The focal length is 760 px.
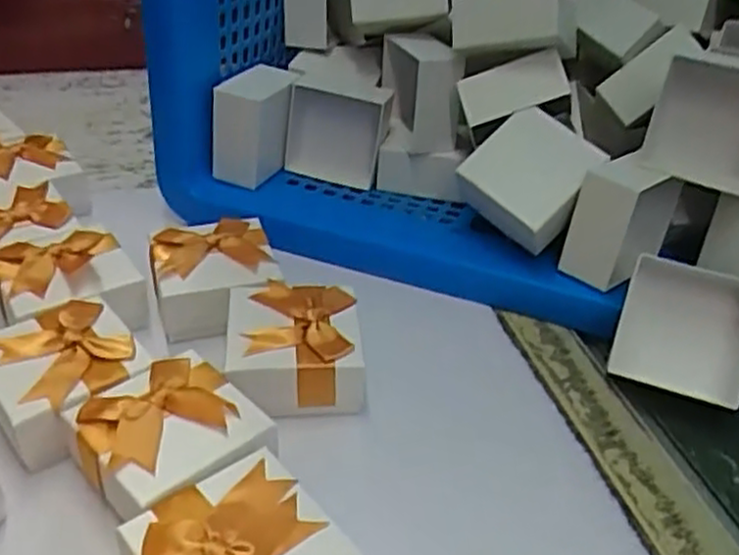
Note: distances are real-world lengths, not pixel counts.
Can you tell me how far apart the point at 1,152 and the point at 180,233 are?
0.623 ft

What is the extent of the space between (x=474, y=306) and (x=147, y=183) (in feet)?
0.915

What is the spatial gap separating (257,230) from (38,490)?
7.64 inches

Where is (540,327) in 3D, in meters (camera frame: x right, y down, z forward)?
(0.104, 0.031, 0.459)

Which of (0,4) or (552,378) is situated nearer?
(552,378)

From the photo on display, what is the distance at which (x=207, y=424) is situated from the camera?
33.8 centimetres

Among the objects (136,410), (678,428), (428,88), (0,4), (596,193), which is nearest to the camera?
(136,410)

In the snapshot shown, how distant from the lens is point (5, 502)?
0.335 metres

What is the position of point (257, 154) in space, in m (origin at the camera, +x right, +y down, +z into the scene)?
(-0.086, -0.094, 0.576)

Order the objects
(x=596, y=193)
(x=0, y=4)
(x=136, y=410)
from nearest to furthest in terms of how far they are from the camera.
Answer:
(x=136, y=410)
(x=596, y=193)
(x=0, y=4)

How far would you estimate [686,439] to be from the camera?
39.3 cm

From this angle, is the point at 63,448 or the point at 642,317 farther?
the point at 642,317

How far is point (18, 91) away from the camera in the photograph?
0.735m

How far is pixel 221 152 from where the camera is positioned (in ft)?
1.871

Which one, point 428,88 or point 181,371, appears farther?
point 428,88

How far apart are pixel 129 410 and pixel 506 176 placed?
293 millimetres

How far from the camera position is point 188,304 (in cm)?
42.7

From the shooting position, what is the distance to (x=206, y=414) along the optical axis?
34.0 cm

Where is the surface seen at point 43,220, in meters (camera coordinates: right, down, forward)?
(-0.203, -0.036, 0.471)

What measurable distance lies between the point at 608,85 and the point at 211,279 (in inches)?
11.47

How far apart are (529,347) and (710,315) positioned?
0.101 metres

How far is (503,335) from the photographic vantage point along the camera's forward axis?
45.2 centimetres

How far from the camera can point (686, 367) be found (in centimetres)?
42.7
